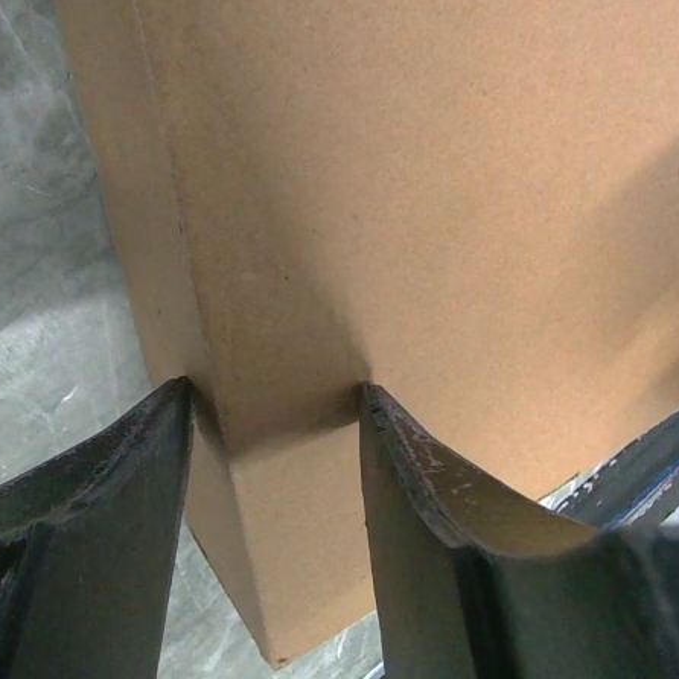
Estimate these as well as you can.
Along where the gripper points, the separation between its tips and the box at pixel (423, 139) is 3 centimeters.
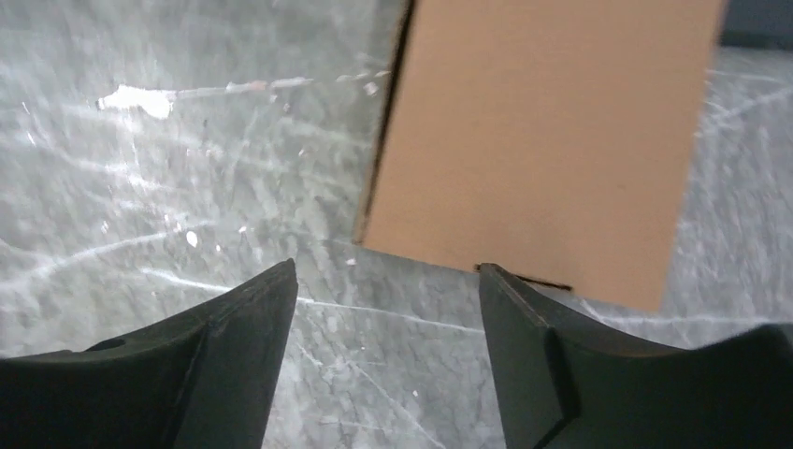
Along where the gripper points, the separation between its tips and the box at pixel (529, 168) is 8 centimeters.
